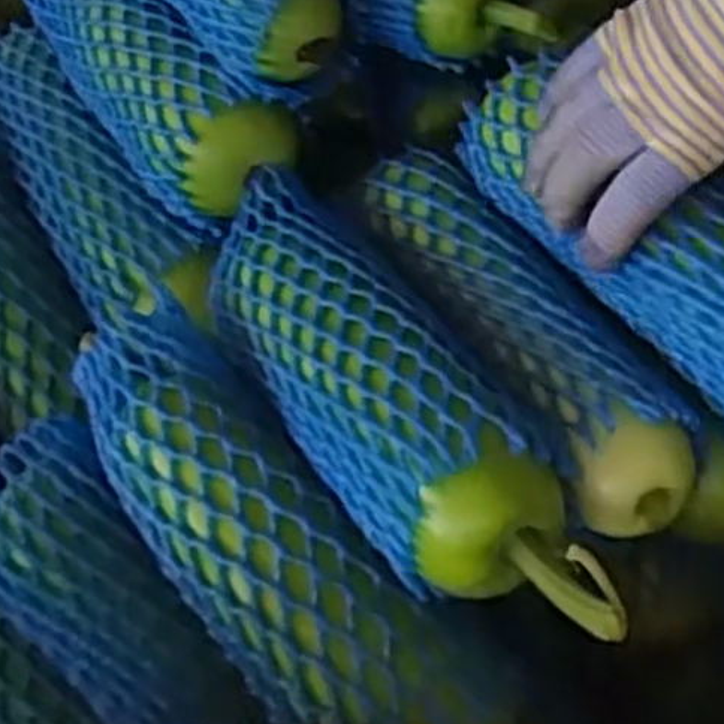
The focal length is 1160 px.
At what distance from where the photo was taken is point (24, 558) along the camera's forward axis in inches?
19.27

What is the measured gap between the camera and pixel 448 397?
427mm

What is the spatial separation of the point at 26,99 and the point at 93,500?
25.9cm

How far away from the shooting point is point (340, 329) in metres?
0.472

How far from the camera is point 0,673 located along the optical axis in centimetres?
51.9

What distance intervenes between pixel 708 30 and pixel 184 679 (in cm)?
32.4

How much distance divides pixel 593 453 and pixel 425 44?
221 millimetres

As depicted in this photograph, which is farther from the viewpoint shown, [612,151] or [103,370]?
[103,370]

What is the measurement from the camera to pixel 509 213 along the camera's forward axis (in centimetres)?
53.1

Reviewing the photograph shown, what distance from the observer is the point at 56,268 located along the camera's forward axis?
0.610 m

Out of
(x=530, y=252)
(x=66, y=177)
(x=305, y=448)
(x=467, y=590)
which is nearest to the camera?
(x=467, y=590)

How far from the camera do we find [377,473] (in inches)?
16.61

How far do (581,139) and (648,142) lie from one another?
0.095 ft

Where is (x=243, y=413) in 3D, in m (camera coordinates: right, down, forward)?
(-0.047, 0.020, 0.482)

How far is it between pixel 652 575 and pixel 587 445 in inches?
4.54

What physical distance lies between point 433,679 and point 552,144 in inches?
8.35

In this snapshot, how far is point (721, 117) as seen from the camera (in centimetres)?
42.9

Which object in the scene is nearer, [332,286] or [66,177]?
[332,286]

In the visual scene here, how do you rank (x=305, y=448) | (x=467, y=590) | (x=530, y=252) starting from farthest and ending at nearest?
(x=530, y=252)
(x=305, y=448)
(x=467, y=590)

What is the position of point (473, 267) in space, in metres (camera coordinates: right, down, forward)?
(0.050, -0.042, 0.514)

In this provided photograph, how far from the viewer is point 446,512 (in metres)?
0.408

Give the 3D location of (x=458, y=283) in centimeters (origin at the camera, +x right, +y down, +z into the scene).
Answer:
(4.2, -3.4, 51.0)

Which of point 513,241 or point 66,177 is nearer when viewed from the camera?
point 513,241
